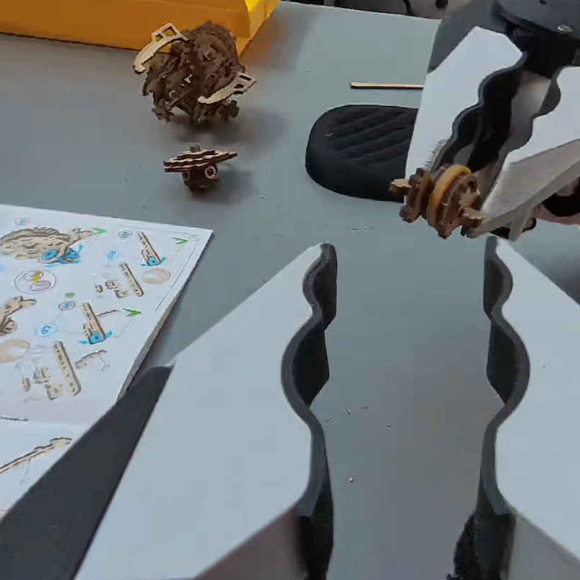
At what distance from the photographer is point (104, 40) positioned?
0.618 m

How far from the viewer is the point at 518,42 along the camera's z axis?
0.224 m

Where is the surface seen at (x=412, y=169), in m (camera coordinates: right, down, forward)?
(0.041, -0.038, 0.181)

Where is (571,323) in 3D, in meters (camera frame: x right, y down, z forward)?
(0.051, 0.006, 0.094)

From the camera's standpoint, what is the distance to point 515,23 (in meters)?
0.227

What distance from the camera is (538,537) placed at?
6.2cm

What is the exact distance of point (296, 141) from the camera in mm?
486

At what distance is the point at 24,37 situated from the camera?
25.05 inches

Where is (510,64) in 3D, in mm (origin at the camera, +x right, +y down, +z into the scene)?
(85, -86, 206)

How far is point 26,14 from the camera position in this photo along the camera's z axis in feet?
2.026

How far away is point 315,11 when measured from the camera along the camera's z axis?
0.735 metres

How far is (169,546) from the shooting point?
2.80 inches

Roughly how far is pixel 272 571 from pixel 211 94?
422 millimetres
